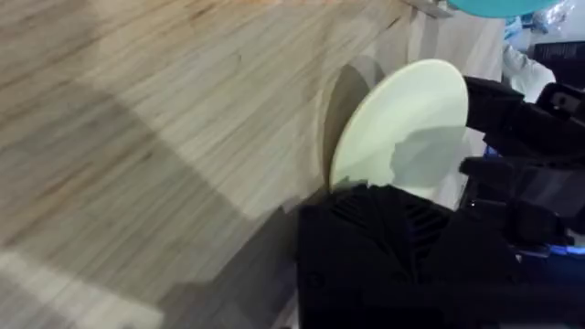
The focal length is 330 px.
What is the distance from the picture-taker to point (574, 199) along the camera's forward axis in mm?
208

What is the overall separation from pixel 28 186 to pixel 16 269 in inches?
0.75

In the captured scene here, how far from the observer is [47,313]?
83 millimetres

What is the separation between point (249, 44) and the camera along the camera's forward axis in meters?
0.13

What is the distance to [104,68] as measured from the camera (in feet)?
0.28

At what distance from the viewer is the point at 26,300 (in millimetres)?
79

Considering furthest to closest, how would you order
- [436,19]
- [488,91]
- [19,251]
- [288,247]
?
[436,19], [488,91], [288,247], [19,251]

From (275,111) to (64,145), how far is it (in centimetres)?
8.2

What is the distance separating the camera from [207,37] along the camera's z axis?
11.1 centimetres

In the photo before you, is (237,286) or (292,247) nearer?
(237,286)

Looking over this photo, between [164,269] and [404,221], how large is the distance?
0.364 ft

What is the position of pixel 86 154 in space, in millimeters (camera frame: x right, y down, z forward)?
(-52, -3, 85)

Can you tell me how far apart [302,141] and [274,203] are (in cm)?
3.4

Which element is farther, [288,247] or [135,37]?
[288,247]

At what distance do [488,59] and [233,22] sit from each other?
0.69 metres

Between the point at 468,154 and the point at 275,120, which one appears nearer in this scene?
the point at 275,120

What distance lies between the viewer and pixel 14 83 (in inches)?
2.84

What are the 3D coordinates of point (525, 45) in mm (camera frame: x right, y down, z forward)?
(1428, -744, 2019)

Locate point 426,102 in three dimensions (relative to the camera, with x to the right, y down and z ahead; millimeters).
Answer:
(79, -38, 193)

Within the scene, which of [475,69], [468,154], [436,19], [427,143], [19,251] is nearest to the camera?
[19,251]

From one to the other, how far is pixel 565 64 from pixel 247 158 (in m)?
2.57

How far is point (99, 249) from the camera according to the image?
91 millimetres

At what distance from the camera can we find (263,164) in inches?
5.63
